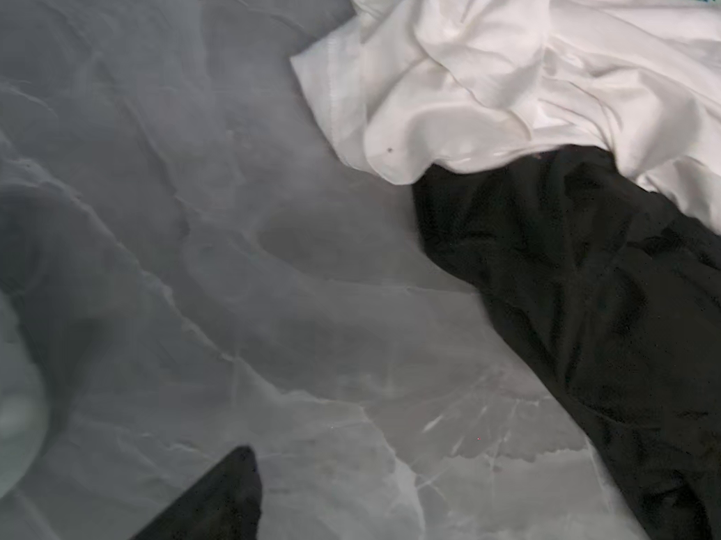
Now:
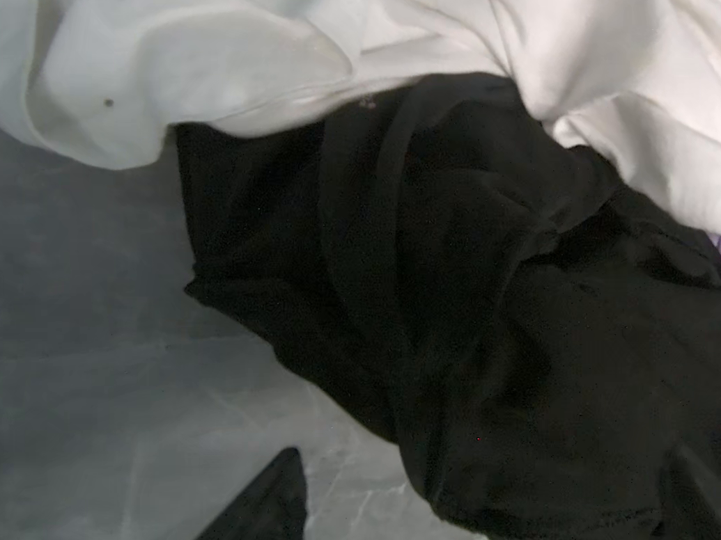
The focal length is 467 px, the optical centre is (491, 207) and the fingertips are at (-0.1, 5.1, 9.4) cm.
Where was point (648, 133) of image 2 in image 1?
[696, 180]
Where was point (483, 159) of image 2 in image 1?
[602, 186]
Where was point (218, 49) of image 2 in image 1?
[457, 124]
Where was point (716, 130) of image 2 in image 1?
out of view
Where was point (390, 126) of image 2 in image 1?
[551, 166]
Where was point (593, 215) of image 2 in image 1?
[665, 230]
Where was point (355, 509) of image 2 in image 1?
[510, 408]
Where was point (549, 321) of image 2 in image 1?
[643, 277]
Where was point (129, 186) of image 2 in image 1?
[386, 200]
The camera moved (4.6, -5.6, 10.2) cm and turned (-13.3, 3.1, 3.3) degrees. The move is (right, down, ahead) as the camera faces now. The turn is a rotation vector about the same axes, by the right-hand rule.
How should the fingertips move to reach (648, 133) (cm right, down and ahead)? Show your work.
Same point in image 1: (696, 180)
Lens distortion: small
Corrected for the turn = (696, 180) rotated by (13.3, -3.1, -3.3) degrees = (670, 58)
Shift in y = 58 − 133 = -75 px
Pixels from centre = 58 − 207 = -149 px
Depth = (focal length × move down − pixels from centre × move ahead) ÷ shift = (467 × (-5.6) − (-149) × 10.2) ÷ (-75) = (-2615.2 − (-1519.8)) ÷ (-75) = -1095.4 ÷ (-75) = 14.6 cm
Right of the camera = (x − centre x) × depth ÷ focal length = (648 − 491) × 14.6 ÷ 467 = 4.9 cm
Down from the camera = (y − centre y) × depth ÷ focal length = (133 − 207) × 14.6 ÷ 467 = -2.3 cm
From the fingertips = (right, down, depth) − fingertips = (4.9, -2.3, 14.6) − (-0.1, 5.1, 9.4) = (5.0, -7.4, 5.2) cm
Between the fingers? no
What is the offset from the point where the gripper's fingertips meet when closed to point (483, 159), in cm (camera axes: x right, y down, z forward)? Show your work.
Same point in image 1: (602, 186)
Lens distortion: small
Corrected for the turn = (602, 186) rotated by (13.3, -3.1, -3.3) degrees = (575, 69)
Shift in x = 575 − 483 = 92 px
Pixels from centre = 575 − 491 = 84 px
Depth = (focal length × move right − pixels from centre × move ahead) ÷ shift = (467 × 4.6 − 84 × 10.2) ÷ 92 = (2148.2 − 856.8) ÷ 92 = 1291.4 ÷ 92 = 14.0 cm
Right of the camera ≈ -0.3 cm
Down from the camera ≈ -1.3 cm
From the fingertips = (right, down, depth) − fingertips = (-0.3, -1.3, 14.0) − (-0.1, 5.1, 9.4) = (-0.2, -6.4, 4.6) cm
Between the fingers? no
